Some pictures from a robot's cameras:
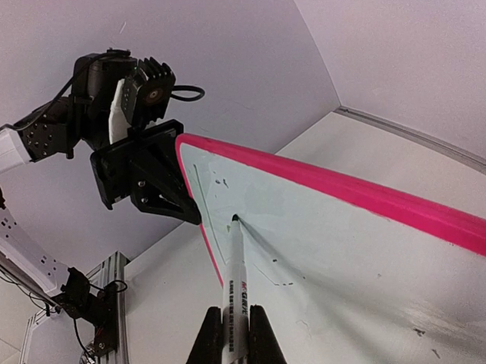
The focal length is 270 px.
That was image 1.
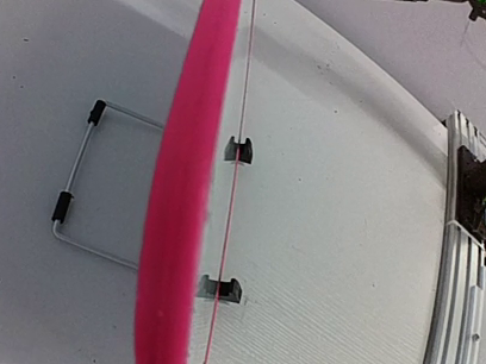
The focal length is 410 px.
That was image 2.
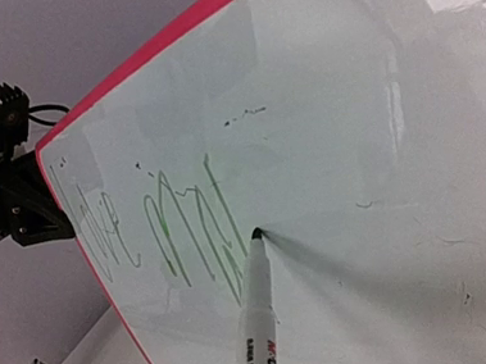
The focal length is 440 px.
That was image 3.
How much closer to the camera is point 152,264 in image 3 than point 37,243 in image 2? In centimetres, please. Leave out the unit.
6
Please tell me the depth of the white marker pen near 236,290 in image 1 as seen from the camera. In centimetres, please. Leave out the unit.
10
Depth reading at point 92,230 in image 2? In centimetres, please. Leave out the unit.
33
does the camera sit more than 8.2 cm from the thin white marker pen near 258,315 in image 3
yes
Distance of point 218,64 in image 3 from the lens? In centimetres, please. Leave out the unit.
13
